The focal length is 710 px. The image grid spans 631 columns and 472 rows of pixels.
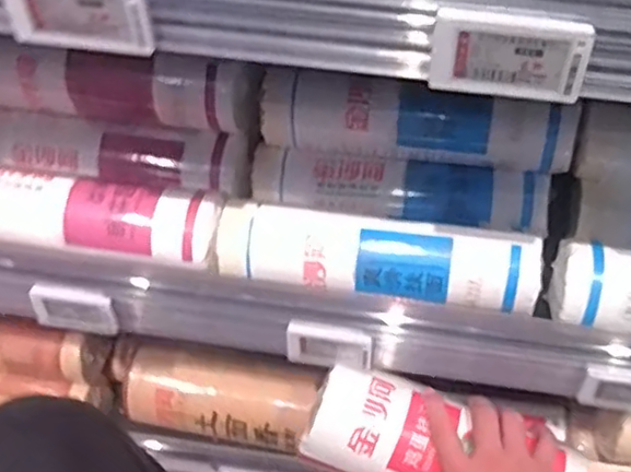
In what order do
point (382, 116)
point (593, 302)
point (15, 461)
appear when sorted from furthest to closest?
point (382, 116), point (593, 302), point (15, 461)

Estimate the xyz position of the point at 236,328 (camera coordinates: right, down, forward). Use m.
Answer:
(-0.066, 0.080, 0.608)

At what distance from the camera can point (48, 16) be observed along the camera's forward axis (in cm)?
36.4

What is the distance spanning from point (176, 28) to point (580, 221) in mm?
346

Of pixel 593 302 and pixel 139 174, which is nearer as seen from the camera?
pixel 593 302

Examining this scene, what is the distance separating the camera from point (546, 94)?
33.0cm

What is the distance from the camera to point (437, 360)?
577mm

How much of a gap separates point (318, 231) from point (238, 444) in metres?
0.352

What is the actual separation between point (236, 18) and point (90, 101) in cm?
27.6

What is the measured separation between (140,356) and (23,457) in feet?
1.199

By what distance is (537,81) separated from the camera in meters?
0.328

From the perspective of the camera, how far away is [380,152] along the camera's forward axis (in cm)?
56.8

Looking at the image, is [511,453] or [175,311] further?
[175,311]

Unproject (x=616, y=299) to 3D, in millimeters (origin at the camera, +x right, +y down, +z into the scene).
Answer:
(220, 47, 498)

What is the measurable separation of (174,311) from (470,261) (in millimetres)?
253

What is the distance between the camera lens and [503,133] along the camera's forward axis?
53.4cm

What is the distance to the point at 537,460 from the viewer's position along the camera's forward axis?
0.536 m

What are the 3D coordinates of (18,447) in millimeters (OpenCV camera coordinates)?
(-182, 131, 440)

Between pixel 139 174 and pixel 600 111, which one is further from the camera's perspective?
pixel 139 174

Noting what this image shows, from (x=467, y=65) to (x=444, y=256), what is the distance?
21.6 centimetres

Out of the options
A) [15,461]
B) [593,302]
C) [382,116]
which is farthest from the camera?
[382,116]

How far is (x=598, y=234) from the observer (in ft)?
1.805

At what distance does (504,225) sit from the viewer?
21.64 inches
